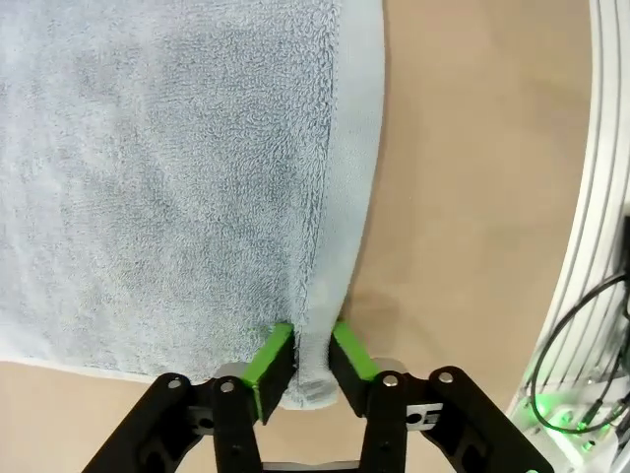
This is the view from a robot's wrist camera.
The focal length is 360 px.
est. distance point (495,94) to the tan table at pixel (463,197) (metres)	0.044
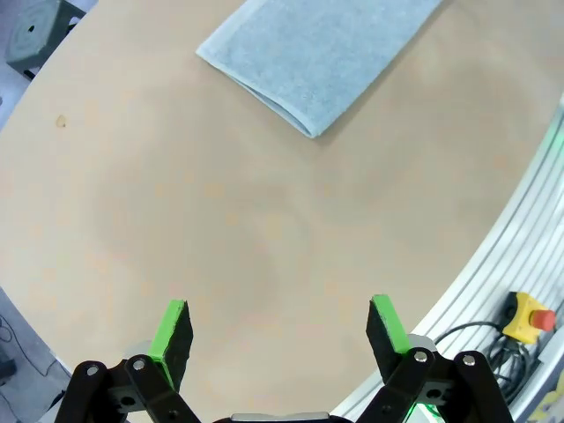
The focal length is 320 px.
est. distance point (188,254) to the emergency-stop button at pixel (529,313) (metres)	0.551
